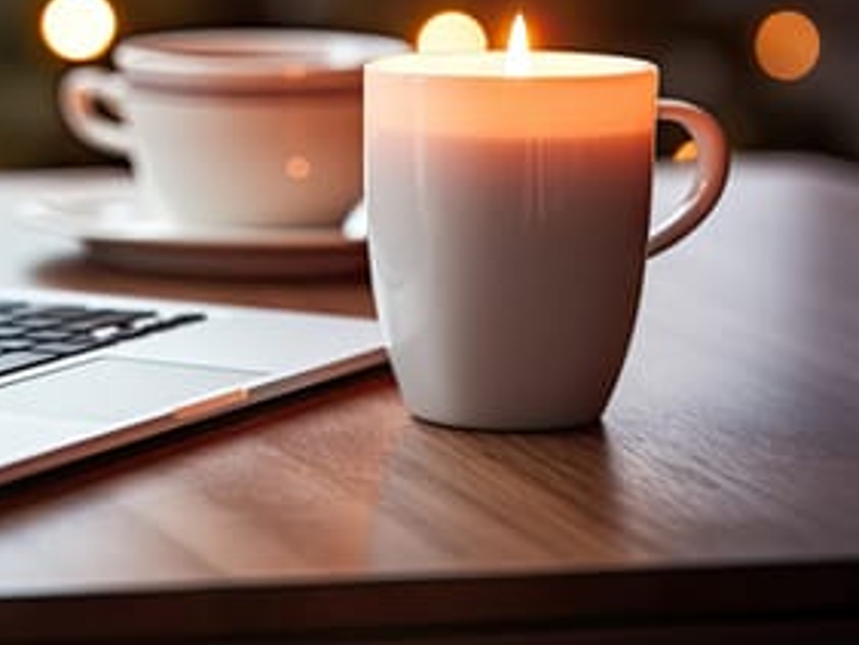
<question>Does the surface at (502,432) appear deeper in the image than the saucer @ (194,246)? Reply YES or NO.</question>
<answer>NO.</answer>
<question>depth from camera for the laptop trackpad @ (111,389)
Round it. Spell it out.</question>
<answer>Forty-four inches.</answer>
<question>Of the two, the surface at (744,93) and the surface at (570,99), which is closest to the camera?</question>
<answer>The surface at (570,99).</answer>
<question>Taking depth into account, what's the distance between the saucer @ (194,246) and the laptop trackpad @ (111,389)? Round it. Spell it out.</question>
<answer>Nine inches.</answer>
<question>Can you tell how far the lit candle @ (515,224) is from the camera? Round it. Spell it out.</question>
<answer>Forty-two inches.</answer>
